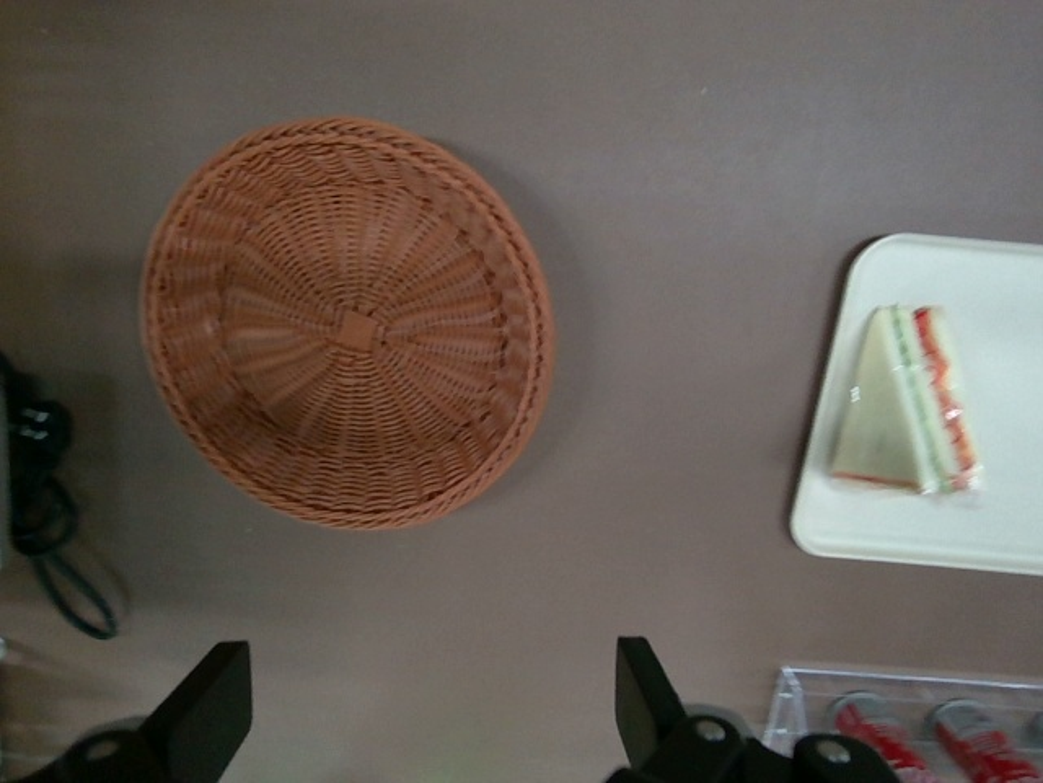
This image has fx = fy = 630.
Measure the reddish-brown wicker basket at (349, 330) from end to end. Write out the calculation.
True span ≈ 29.0 cm
Opposite edges: (217, 155), (481, 491)
Span in pixels = √((481 - 217)² + (491 - 155)²) = 427 px
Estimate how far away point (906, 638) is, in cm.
57.0
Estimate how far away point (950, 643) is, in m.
0.570
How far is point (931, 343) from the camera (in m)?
0.469
